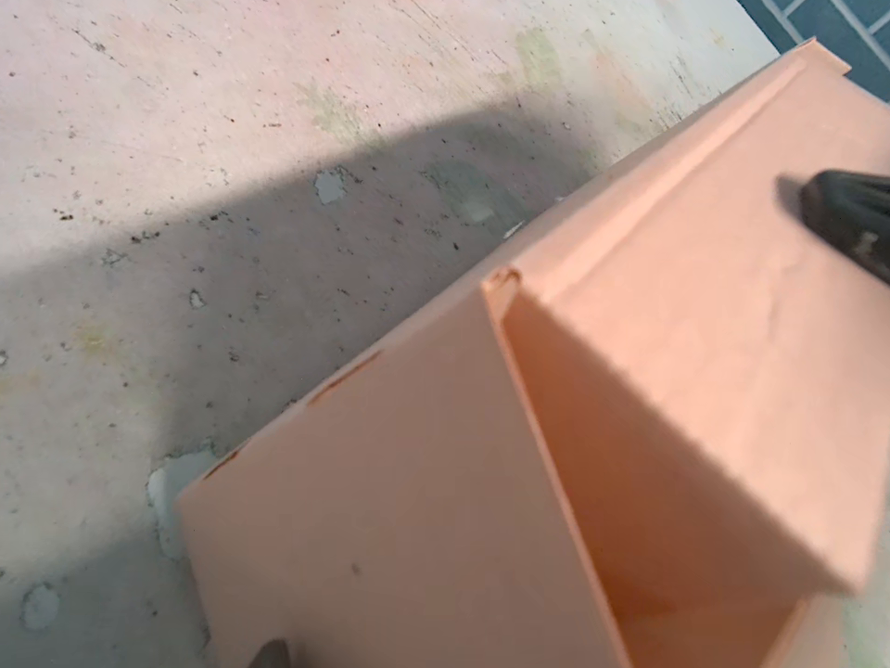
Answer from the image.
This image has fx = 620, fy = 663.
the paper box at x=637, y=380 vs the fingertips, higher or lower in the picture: Higher.
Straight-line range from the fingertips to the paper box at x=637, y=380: 6.0 centimeters.
